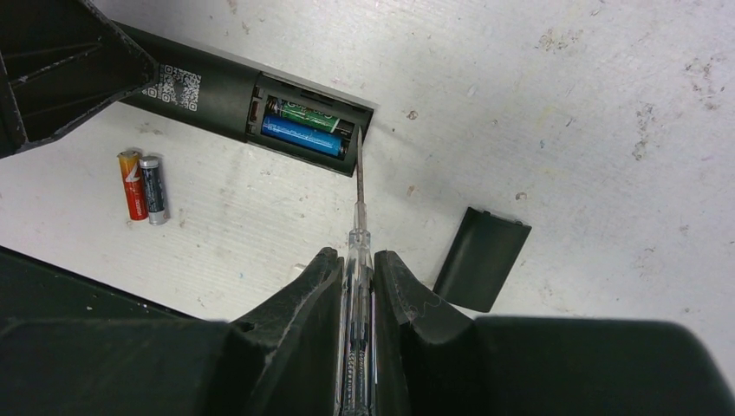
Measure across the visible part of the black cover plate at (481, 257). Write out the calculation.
Real size ≈ 3.9 cm
Edge pixels: (451, 247), (509, 272)
Apparent size = √((509 − 451)² + (272 − 247)²) = 63 px
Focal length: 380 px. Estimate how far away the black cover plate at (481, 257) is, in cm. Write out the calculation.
Distance from the camera = focal length × real size ÷ apparent size = 380 × 3.9 ÷ 63 = 23.5 cm
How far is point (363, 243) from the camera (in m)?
0.14
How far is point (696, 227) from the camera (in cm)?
21.4
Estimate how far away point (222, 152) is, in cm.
22.0
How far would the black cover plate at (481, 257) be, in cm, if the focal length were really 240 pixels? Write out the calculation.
Distance from the camera = focal length × real size ÷ apparent size = 240 × 3.9 ÷ 63 = 14.9 cm
